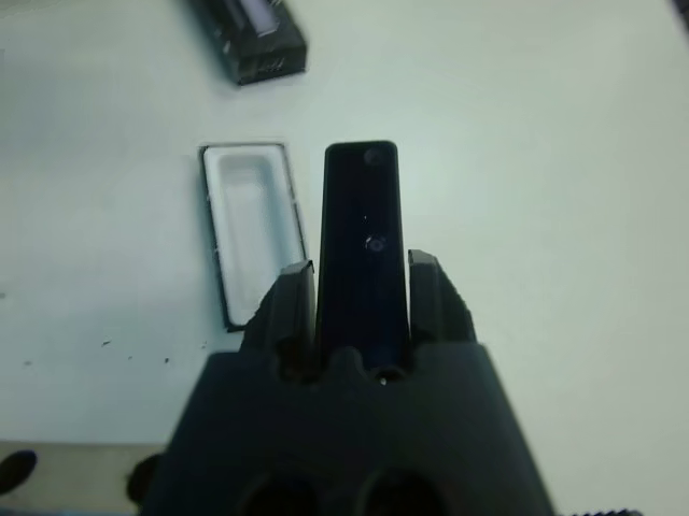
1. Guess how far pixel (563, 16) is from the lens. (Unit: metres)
Pixel (563, 16) appears at a camera distance of 0.340 m.
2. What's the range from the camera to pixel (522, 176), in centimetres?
Pixel (522, 176) sits 27.4 cm from the camera.
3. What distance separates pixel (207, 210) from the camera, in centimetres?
The distance between the lens and pixel (207, 210) is 20.1 cm.
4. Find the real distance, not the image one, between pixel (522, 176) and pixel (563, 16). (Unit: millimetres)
Taking depth into account, pixel (522, 176) and pixel (563, 16) are 226 mm apart.
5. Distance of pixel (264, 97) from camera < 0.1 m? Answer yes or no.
No
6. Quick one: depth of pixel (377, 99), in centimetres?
Seen from the camera, pixel (377, 99) lies at a depth of 25.2 cm.
